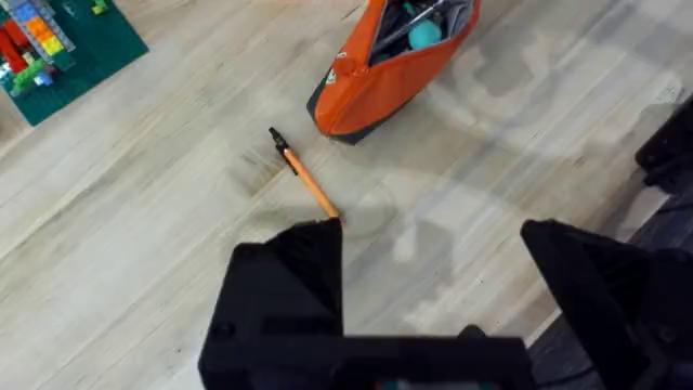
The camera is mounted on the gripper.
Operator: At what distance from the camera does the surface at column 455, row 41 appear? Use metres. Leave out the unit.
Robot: 0.408
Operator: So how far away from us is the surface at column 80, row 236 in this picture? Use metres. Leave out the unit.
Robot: 0.451
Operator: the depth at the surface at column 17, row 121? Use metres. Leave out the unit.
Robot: 0.459
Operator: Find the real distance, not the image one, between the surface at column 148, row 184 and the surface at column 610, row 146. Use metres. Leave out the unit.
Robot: 0.572
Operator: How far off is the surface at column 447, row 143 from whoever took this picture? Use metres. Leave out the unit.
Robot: 0.490
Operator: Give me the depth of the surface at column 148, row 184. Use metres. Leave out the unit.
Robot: 0.461
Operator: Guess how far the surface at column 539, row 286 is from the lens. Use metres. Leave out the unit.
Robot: 0.480
